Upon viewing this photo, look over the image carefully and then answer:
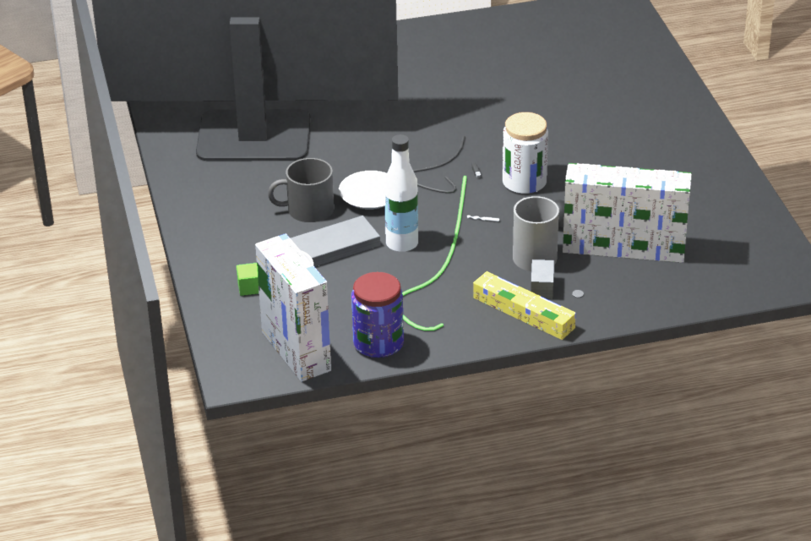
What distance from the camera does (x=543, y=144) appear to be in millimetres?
3892

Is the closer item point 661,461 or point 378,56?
point 378,56

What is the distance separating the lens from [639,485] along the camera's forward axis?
443.8 centimetres

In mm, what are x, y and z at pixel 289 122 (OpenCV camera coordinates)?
(-233, -295, 4136)

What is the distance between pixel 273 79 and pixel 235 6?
0.584 feet

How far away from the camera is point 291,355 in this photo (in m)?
3.535

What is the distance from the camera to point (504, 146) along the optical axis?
3913 mm

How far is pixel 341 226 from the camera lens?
384.1 cm

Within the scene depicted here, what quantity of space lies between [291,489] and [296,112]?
837 mm

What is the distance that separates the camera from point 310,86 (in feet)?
13.246

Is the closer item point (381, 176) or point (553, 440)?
point (381, 176)

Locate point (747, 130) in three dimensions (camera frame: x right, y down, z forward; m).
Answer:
(0.907, -0.371, 5.482)

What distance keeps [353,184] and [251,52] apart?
0.320 metres

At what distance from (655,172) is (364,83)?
2.101 feet

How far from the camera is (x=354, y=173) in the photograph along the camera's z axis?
4013mm

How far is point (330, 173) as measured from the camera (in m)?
3.865

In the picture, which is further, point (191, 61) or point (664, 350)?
point (664, 350)
